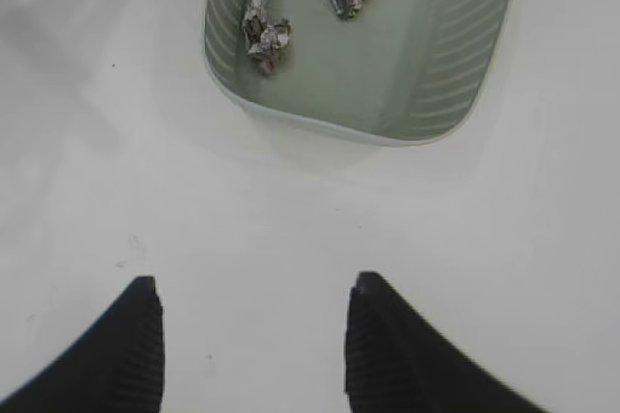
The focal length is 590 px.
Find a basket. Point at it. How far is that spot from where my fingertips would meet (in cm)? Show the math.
Where the fingertips would meet: at (251, 291), depth ≈ 12.1 cm
Basket: at (473, 57), depth ≈ 33.3 cm
Forward = object depth - fingertip depth = 33.3 - 12.1 = 21.2 cm
Right of the fingertips ≈ 12.2 cm
Down from the fingertips ≈ -8.6 cm
Total distance = sqrt(forward^2 + right^2 + down^2) = sqrt(21.2^2 + 12.2^2 + (-8.6)^2) = 25.9 cm
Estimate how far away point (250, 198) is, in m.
0.39
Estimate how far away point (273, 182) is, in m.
0.39
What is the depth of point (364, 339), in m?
0.10
